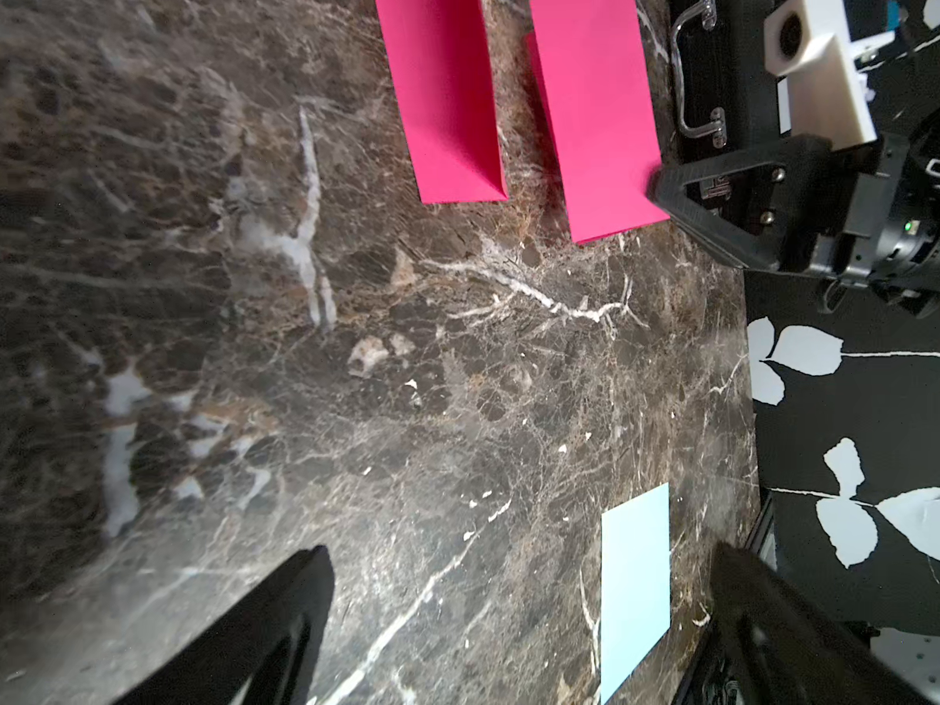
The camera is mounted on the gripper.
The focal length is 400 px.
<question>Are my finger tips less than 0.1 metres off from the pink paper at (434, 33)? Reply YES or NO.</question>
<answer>NO</answer>
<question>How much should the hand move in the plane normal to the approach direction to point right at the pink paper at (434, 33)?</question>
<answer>0.040 metres to the left; 0.124 metres up</answer>
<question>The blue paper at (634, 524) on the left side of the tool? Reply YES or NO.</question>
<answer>NO</answer>
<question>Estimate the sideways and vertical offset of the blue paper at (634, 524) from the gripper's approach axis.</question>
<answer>0.086 metres to the right; 0.168 metres down</answer>
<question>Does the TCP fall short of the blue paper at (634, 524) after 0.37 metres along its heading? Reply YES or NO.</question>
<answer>NO</answer>
